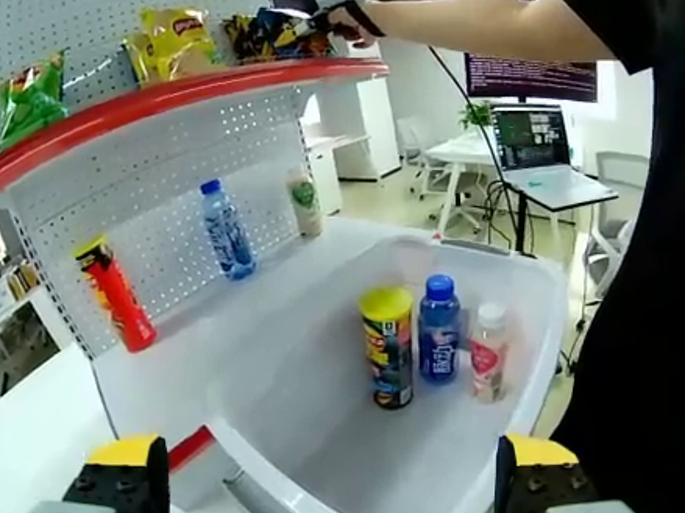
Q1. Is point (509, 147) farther from the camera than point (269, 142)? (yes/no)
A1. Yes.

Q2. What's the distance between point (269, 142) and point (486, 237)? Roughly is fine.
A2. Around 2224 millimeters.

Q3. Depth of point (173, 133) from the viewer? Roughly is fine.
A3. Around 579 millimeters.

Q4. Which is closest to the camera between point (486, 237) and point (334, 329)?
A4. Point (334, 329).

Q5. How far apart, point to point, are point (334, 329) and point (459, 226)? Roughly is fine.
A5. Around 2553 millimeters.

Q6. How far is it from point (479, 223) over to point (173, 133)? Roughly is fine.
A6. Around 2655 millimeters.

